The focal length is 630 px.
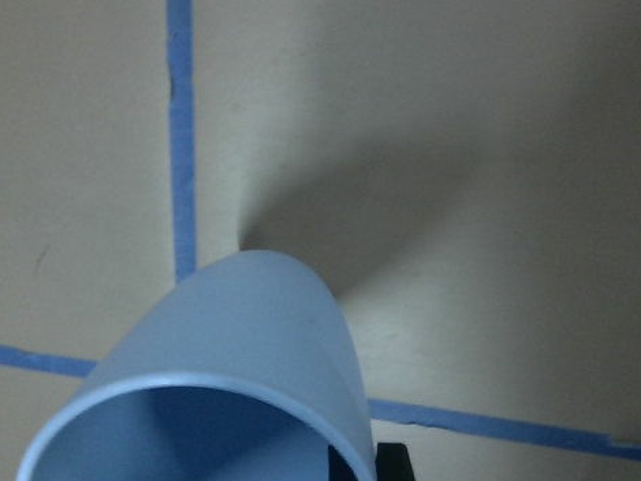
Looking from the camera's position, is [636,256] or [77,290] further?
[77,290]

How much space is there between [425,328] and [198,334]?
124mm

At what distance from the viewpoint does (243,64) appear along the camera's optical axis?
23.0cm

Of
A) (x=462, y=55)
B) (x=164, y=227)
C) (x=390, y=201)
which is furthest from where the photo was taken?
(x=164, y=227)

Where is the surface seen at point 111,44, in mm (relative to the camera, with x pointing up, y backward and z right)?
(73, -239, -78)

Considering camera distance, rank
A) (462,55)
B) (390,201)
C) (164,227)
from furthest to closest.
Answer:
(164,227) → (390,201) → (462,55)

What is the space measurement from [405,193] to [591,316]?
0.082 m

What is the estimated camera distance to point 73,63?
0.245 metres

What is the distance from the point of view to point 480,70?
21.3 centimetres

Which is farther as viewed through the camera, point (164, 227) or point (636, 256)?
point (164, 227)

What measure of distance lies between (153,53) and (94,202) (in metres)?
0.068

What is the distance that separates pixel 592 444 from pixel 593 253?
81 mm

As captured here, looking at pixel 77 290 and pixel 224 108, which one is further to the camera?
pixel 77 290

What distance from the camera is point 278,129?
9.26 inches

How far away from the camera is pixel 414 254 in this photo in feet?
0.786

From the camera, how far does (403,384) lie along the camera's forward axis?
0.847 feet

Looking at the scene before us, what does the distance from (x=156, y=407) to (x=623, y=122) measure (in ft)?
0.576

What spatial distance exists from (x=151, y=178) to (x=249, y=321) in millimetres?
119

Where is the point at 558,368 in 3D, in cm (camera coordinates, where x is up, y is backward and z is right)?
(-4.9, -24.1, 9.1)

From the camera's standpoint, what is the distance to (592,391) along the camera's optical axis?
242mm

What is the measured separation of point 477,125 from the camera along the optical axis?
0.719 ft

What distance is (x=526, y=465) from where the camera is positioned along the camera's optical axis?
0.847ft

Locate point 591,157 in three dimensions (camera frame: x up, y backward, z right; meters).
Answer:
(0.028, -0.214, 0.091)
